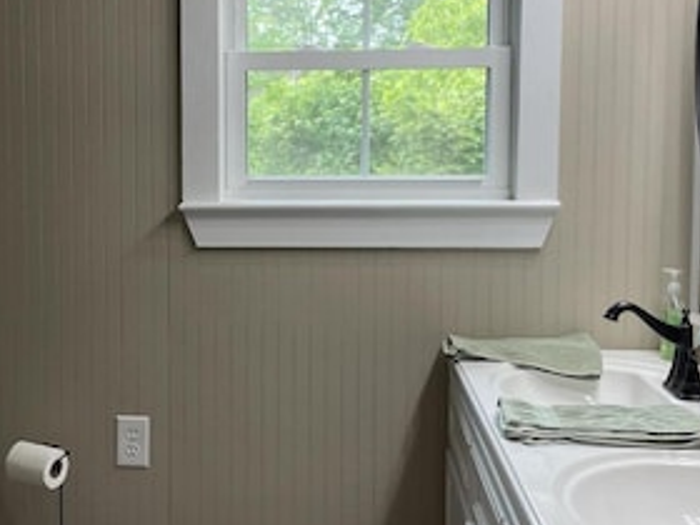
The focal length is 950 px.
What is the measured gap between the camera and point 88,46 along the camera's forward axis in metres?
2.12

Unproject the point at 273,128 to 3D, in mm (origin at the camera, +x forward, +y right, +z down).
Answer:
(2242, -183, -318)

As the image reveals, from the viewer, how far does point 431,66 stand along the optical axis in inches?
87.2

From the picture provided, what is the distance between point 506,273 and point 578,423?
0.64 metres

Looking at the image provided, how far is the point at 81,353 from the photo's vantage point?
2.21 m

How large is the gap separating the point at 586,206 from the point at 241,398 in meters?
0.89

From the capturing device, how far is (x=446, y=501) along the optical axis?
2.27 meters

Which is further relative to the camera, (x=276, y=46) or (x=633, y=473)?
(x=276, y=46)

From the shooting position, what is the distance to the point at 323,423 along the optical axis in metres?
2.26

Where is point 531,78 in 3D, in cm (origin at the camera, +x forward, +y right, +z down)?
(216, 39, -41)

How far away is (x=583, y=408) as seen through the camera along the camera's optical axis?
1.70 metres

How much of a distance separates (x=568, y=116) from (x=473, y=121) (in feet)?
0.67

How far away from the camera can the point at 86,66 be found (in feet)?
6.96

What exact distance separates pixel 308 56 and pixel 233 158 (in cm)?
29

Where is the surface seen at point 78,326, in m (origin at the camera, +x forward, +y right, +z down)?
(2.20, -0.64, 0.15)

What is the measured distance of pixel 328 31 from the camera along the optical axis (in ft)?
7.28

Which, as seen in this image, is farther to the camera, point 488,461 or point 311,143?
point 311,143

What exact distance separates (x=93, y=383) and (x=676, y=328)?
1262 mm

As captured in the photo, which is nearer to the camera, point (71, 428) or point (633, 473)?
point (633, 473)

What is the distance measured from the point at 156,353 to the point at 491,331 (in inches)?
30.4

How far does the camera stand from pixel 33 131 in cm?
214
